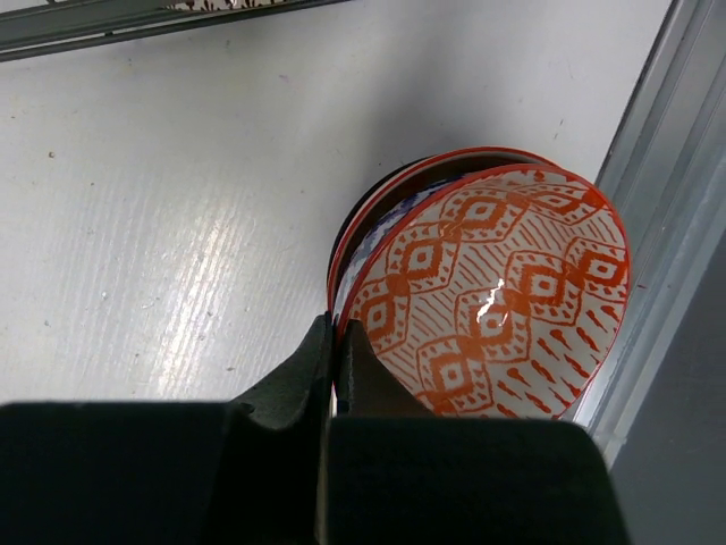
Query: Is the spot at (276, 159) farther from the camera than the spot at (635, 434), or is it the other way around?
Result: The spot at (635, 434).
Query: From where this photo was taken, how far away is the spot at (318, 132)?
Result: Around 0.231 metres.
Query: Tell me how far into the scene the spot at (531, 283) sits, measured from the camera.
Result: Around 0.186 metres.
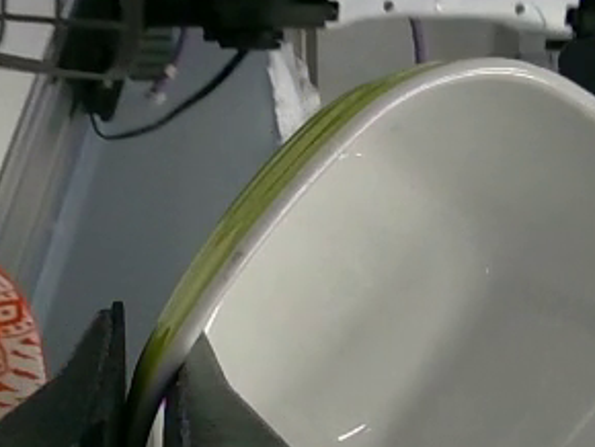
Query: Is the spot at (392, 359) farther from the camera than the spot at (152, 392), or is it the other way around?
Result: The spot at (392, 359).
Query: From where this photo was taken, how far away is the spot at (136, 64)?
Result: Around 0.592 metres.
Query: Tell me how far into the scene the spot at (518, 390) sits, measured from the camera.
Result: Around 0.199 metres.
